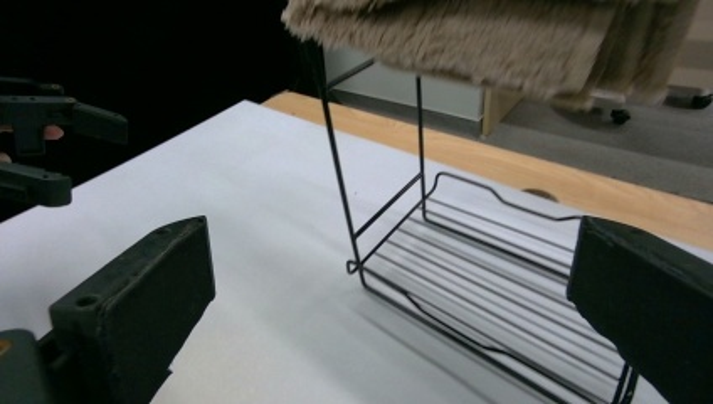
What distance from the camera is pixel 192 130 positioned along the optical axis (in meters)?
0.655

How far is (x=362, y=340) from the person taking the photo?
0.982 ft

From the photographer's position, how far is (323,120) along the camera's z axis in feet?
2.108

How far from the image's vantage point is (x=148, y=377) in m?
0.064

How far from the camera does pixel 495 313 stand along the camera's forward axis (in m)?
0.300

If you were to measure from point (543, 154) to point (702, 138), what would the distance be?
1.868ft

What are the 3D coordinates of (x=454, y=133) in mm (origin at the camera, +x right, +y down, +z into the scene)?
(434, -297, 1604)

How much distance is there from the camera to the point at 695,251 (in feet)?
1.056

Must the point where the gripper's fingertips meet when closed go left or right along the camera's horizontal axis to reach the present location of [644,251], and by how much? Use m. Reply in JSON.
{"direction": "right", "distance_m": 0.048}

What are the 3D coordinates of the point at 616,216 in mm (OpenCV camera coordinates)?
(275, 16, 383)

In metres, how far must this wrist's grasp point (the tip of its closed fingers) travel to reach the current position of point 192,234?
0.055

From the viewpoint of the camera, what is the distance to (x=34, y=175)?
223 millimetres

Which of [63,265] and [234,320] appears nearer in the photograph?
[234,320]

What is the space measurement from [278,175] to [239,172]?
0.206ft

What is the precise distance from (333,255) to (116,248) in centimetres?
26.9

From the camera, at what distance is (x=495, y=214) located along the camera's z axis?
0.387m

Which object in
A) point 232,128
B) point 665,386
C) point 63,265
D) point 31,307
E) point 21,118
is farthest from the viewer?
point 232,128

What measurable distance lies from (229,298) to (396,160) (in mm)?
268

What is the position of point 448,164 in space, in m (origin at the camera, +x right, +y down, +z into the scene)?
(0.125, -0.051, 0.495)

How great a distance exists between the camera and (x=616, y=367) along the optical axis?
25.6 centimetres

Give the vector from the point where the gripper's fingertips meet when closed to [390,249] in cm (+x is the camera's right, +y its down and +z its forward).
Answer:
(2.7, 4.2, 25.9)

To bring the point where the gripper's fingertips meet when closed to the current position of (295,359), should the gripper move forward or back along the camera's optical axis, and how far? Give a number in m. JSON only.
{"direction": "forward", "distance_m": 0.182}

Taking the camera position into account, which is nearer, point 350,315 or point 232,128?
point 350,315

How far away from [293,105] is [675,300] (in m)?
0.696

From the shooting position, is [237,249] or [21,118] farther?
[237,249]

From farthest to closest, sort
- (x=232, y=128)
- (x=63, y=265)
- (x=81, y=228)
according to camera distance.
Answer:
(x=232, y=128)
(x=81, y=228)
(x=63, y=265)

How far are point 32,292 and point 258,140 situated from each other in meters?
0.339
